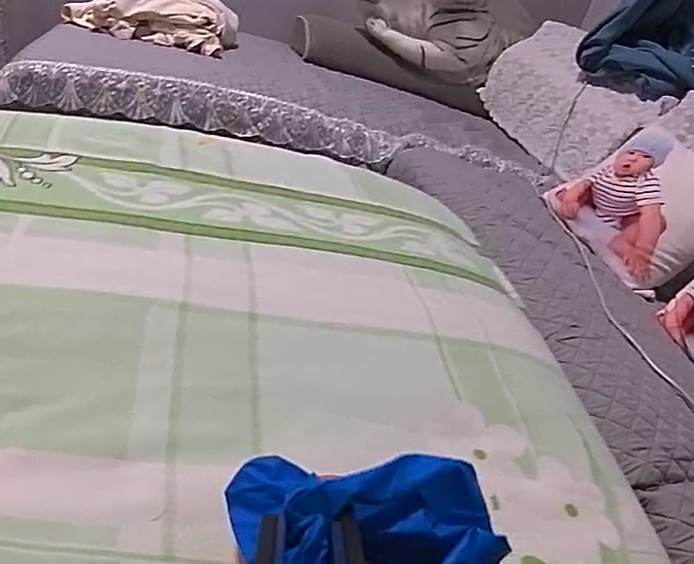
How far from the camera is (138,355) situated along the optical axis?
312mm

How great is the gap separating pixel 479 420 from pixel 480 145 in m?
1.402

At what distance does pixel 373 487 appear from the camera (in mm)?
117

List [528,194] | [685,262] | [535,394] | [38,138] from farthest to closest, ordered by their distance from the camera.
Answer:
1. [528,194]
2. [685,262]
3. [38,138]
4. [535,394]

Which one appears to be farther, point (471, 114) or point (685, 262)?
point (471, 114)

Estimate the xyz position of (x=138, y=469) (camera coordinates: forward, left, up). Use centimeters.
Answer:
(25.1, 9.5, -8.4)

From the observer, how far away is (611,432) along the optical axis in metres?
0.680

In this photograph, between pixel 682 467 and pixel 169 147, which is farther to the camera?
pixel 682 467

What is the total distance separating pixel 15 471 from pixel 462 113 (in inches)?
81.46

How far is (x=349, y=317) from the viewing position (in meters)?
0.408

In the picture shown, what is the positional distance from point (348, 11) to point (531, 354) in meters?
2.006

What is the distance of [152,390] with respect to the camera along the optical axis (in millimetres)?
295

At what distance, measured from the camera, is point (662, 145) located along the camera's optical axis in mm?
1301

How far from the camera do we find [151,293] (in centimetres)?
36.0

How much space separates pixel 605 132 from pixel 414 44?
74.9cm

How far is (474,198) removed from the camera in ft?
3.823

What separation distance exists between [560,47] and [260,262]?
76.33 inches

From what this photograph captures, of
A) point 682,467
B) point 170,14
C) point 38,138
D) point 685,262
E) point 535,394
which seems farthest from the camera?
point 170,14

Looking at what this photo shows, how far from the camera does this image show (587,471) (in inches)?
13.78

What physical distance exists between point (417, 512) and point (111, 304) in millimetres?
271

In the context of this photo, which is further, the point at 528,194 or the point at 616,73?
the point at 616,73

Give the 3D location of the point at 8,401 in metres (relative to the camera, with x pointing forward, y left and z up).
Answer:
(0.254, 0.166, -0.053)

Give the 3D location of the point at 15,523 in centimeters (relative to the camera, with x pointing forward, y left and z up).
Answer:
(20.3, 13.6, -9.5)
